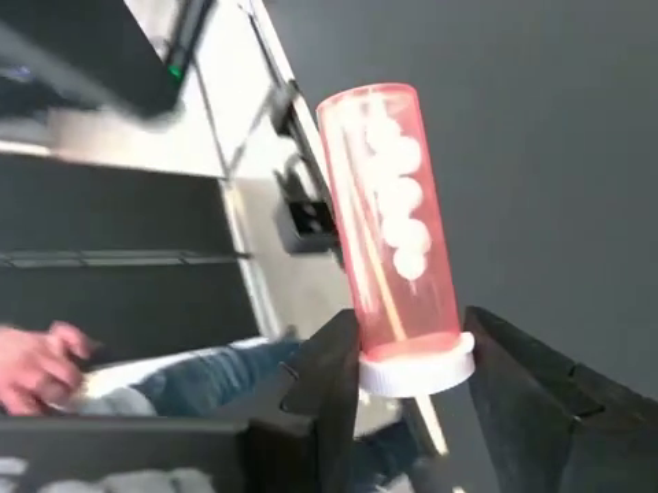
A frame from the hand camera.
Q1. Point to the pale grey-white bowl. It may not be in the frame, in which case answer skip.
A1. skip

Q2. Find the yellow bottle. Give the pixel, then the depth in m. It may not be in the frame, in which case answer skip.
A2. skip

